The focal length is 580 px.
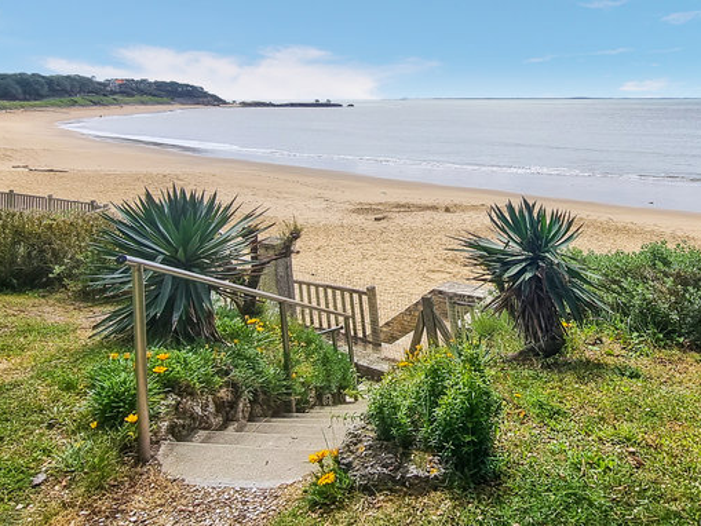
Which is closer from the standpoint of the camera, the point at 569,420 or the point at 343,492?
the point at 343,492

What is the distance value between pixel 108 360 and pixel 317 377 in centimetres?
206

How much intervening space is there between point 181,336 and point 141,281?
1.97m

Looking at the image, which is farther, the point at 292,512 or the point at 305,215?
the point at 305,215

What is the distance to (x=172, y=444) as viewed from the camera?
3.76 metres

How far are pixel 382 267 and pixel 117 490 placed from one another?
38.2 feet

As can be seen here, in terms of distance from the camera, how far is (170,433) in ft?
12.8

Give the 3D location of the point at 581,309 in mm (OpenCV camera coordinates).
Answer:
(2293, 458, 5848)

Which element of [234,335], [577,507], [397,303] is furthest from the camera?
[397,303]

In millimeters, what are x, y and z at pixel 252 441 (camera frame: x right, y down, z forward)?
(-692, 1260, 4120)

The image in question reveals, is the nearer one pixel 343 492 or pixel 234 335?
pixel 343 492

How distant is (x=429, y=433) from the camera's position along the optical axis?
10.4ft

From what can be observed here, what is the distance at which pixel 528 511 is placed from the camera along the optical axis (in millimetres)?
2852

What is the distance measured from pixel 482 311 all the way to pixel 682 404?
2537 mm

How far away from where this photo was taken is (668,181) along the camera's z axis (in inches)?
1388

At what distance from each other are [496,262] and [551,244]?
0.55 m

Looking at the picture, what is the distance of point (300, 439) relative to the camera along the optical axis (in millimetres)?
4033

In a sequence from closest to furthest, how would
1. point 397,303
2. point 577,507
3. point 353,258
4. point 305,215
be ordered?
point 577,507 → point 397,303 → point 353,258 → point 305,215

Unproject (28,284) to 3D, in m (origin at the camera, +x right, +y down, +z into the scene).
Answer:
(-4.43, 0.29, 7.96)

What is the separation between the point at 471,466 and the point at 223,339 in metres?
3.13

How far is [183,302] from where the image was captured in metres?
5.10

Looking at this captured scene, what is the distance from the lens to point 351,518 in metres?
2.88

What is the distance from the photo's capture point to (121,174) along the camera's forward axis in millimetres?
31661
